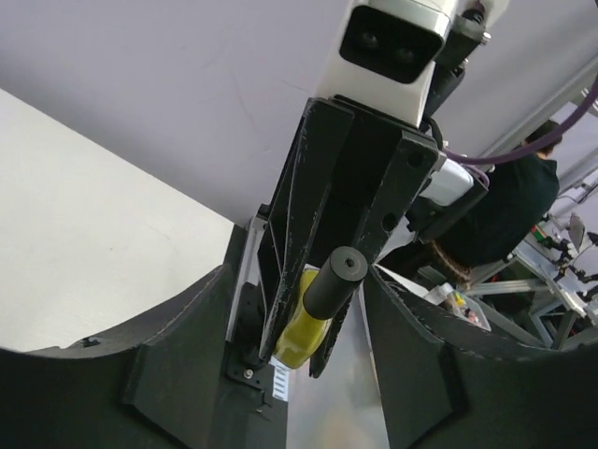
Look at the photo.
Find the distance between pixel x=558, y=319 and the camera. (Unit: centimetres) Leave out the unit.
291.6
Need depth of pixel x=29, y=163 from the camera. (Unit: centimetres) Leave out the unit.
58.4
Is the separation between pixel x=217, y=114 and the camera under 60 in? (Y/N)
Y
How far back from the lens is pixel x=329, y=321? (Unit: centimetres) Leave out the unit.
14.9
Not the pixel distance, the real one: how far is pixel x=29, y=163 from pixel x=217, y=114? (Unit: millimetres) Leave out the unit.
327
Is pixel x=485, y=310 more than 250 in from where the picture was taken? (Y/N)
N
